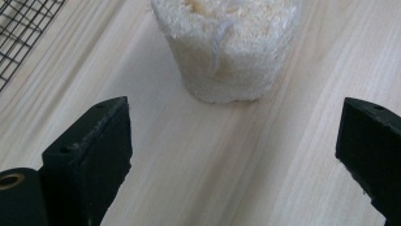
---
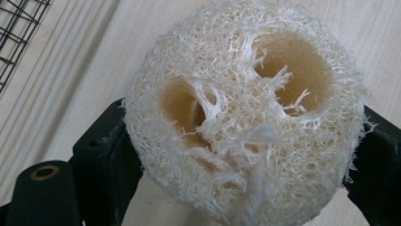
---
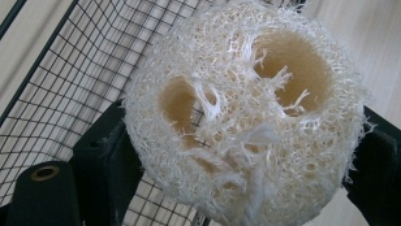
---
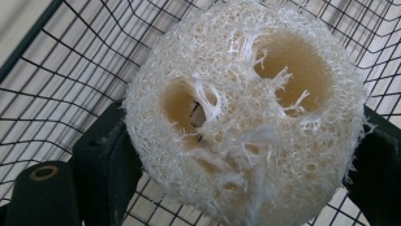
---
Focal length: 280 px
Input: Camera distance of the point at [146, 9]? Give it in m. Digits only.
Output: 0.177
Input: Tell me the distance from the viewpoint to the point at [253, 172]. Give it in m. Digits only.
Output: 0.056
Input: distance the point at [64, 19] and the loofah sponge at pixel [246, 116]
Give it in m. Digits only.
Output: 0.159
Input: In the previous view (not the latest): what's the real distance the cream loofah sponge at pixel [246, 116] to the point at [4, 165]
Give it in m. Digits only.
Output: 0.266
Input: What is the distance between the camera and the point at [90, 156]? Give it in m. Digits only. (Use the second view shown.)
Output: 0.067
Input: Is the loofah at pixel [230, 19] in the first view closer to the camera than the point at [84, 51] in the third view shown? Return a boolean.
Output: true
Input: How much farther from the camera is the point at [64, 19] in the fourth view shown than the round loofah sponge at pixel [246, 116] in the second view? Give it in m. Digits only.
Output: 0.115
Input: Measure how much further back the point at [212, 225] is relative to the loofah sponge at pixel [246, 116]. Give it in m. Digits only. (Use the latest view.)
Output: 0.118
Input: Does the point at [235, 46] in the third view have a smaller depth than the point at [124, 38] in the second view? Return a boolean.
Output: true
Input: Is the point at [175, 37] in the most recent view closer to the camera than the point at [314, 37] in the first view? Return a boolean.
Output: true
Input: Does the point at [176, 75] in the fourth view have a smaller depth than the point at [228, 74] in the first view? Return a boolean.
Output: true
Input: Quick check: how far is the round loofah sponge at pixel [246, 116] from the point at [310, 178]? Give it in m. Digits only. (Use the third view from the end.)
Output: 0.017
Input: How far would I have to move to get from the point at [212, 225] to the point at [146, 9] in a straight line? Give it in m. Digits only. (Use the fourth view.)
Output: 0.141
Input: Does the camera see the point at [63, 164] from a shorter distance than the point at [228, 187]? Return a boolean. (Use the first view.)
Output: true
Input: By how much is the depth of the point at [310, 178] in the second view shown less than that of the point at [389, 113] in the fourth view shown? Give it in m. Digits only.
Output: 0.118
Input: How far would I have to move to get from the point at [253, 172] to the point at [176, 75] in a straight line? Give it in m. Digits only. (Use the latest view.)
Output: 0.025
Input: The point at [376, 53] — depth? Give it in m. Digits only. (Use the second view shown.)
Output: 0.170
